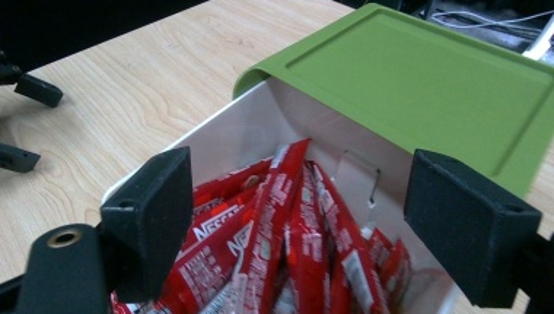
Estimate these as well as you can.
Q1. Quick one: depth of the white drawer seen at (x=251, y=117)? Don't use digits.
A1. one hundred ninety-four millimetres

Q2. Quick one: depth of the sachets seen at (x=287, y=249)? Don't use digits.
A2. one hundred sixty-four millimetres

Q3. Quick one: depth of the surface at (x=429, y=164)? Don't use digits.
A3. eighty-nine millimetres

Q4. Quick one: depth of the surface at (x=465, y=86)? Don't use digits.
A4. one hundred seventy-six millimetres

